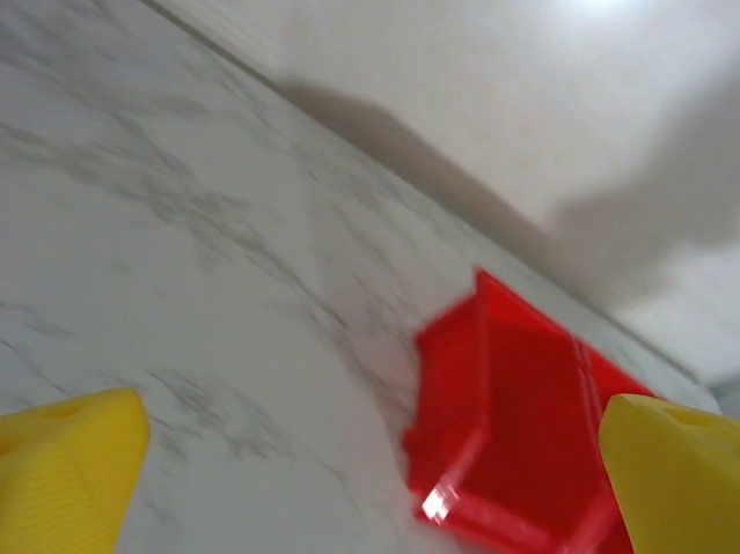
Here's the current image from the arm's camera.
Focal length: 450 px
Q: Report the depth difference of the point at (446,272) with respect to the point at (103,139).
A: About 6.6 inches further away.
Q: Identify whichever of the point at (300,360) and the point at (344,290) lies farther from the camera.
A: The point at (344,290), it's more distant.
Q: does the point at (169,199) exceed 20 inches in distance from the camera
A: no
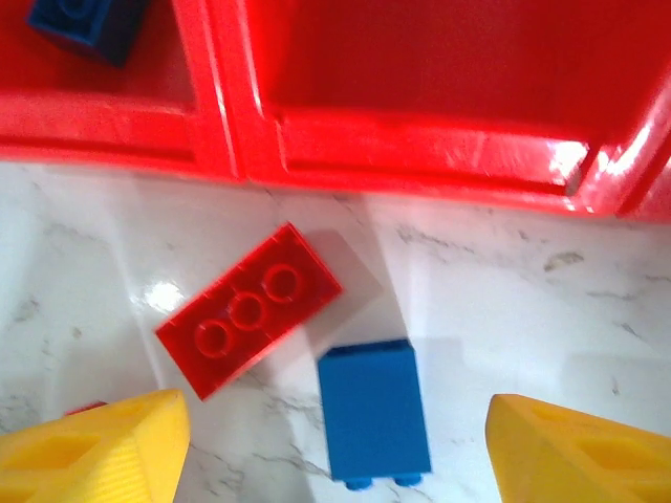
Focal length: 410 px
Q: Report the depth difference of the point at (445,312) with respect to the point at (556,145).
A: About 1.6 inches further away.
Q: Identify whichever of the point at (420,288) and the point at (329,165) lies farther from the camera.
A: The point at (420,288), it's more distant.
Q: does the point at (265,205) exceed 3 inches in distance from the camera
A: yes
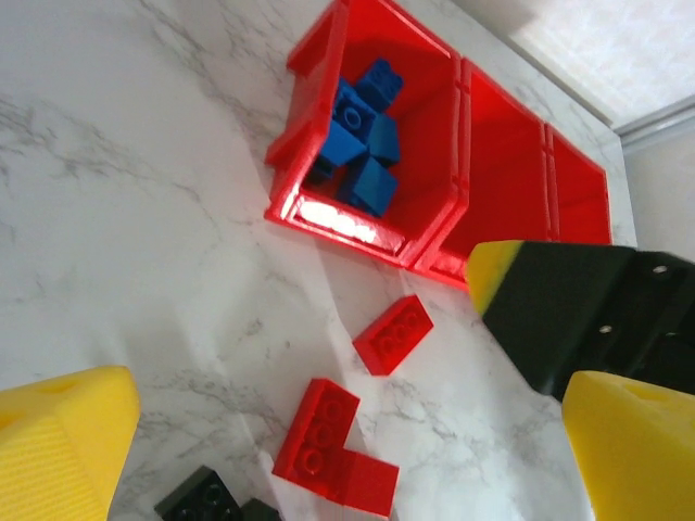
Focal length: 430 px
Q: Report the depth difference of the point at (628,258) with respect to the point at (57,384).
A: About 2.3 inches further away.
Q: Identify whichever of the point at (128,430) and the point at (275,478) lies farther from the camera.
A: The point at (275,478), it's more distant.
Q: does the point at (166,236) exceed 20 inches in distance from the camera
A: no
